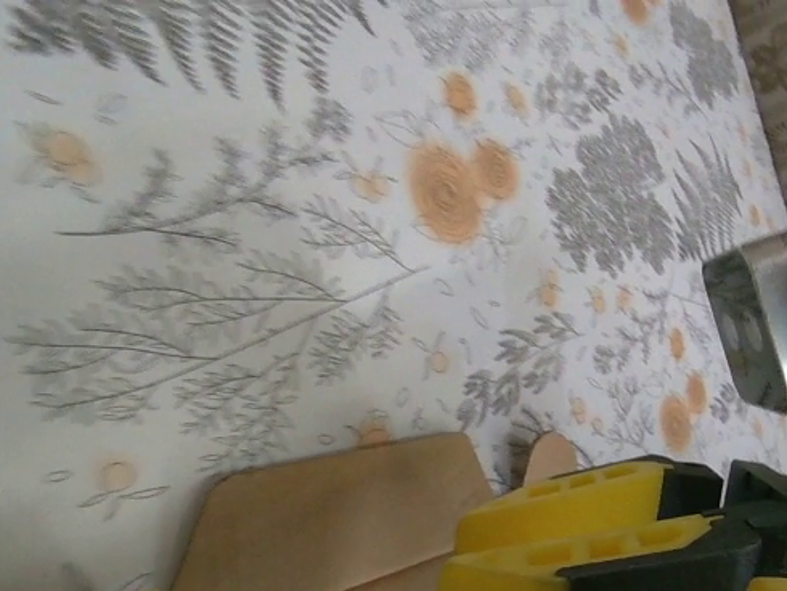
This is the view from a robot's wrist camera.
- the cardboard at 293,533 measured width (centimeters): 4.8
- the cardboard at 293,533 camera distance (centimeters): 20.8
